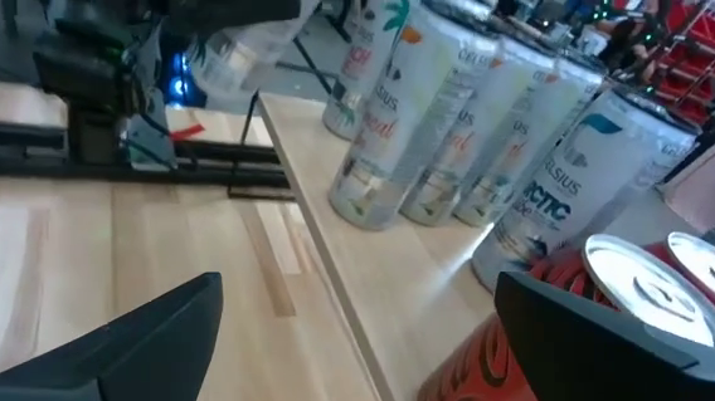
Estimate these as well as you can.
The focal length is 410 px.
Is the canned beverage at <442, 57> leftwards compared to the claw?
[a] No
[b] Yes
[a]
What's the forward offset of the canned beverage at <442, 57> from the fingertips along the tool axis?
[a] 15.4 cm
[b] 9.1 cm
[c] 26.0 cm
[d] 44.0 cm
[a]
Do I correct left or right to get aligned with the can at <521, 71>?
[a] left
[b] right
[b]
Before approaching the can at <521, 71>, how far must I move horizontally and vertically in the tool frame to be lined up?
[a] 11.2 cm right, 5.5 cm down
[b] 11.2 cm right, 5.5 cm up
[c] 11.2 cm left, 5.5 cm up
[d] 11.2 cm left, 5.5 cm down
[b]
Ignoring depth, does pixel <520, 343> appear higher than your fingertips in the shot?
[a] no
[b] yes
[a]
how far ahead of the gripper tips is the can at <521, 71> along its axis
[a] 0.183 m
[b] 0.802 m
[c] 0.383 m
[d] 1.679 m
[a]
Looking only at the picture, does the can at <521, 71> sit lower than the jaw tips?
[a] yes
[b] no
[b]
